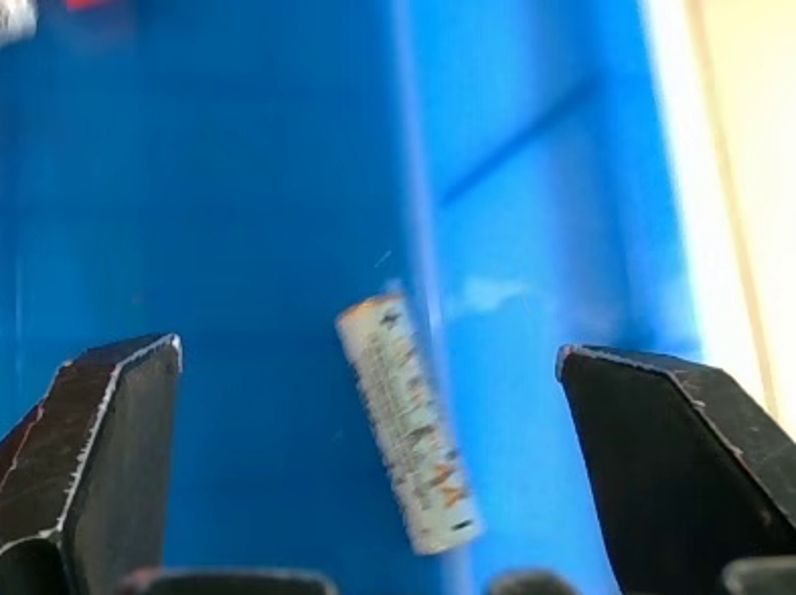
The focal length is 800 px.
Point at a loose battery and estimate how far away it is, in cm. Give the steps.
Position in the image: (408, 419)
Edge pixels: (366, 301), (452, 550)
Size in the image = sqrt((452 - 366)^2 + (550 - 301)^2) = 263 px
Physical size ≈ 5.0 cm
Depth = focal length * physical size / size in the image = 800 * 5.0 / 263 = 15.2 cm
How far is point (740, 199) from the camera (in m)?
0.187
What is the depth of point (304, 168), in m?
0.162
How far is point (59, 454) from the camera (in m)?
0.068
